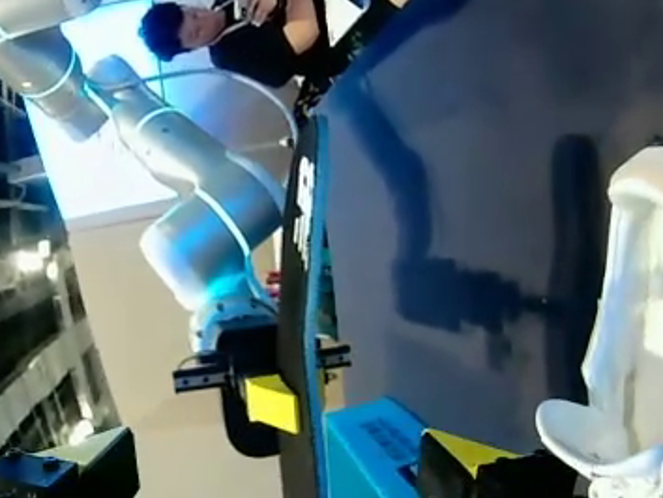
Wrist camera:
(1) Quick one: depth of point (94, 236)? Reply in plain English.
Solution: Point (94, 236) lies at roughly 1997 mm from the camera.
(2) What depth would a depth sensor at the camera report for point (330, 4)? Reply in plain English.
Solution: The depth at point (330, 4) is 1079 mm.
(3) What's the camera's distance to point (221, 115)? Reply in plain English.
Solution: From where the picture was taken, point (221, 115) is about 1892 mm away.
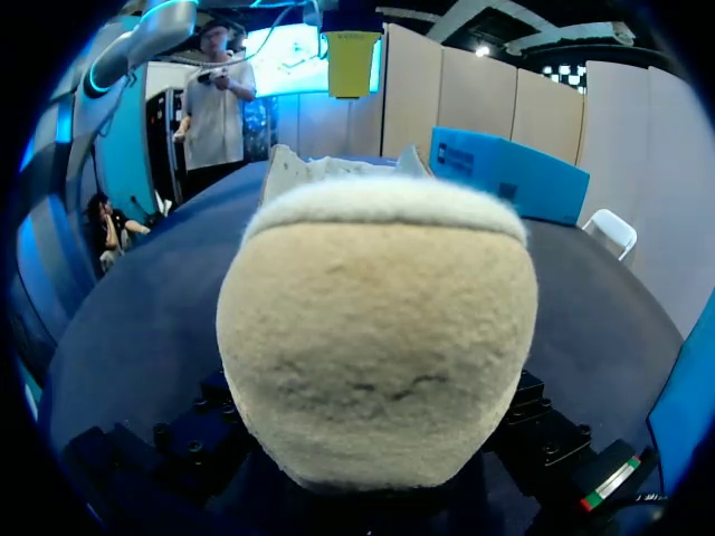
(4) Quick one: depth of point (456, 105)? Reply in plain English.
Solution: Point (456, 105) lies at roughly 1757 mm from the camera.
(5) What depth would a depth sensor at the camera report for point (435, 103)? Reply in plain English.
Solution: The depth at point (435, 103) is 1742 mm.
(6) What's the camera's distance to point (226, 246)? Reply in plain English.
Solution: From where the picture was taken, point (226, 246) is about 248 mm away.
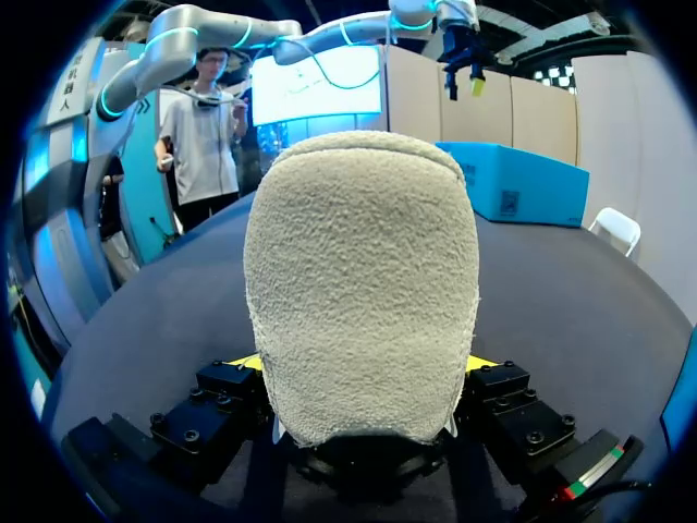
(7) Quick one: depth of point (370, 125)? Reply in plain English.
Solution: Point (370, 125) lies at roughly 1644 mm from the camera.
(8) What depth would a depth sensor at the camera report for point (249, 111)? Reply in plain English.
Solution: The depth at point (249, 111) is 1383 mm.
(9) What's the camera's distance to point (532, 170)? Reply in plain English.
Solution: From where the picture was taken, point (532, 170) is about 309 mm away.
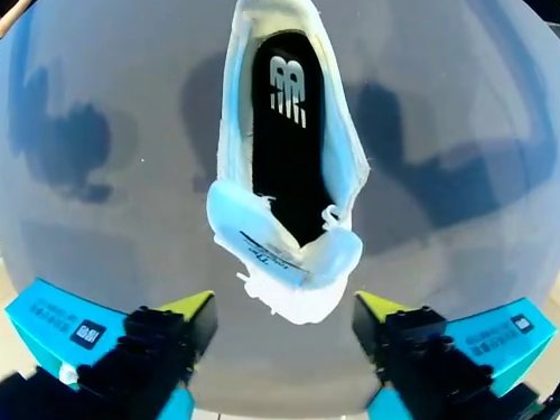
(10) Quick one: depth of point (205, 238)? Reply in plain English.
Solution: Point (205, 238) lies at roughly 254 mm from the camera.
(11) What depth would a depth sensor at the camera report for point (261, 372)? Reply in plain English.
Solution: The depth at point (261, 372) is 329 mm.
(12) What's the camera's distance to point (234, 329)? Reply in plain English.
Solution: From where the picture was taken, point (234, 329) is about 297 mm away.
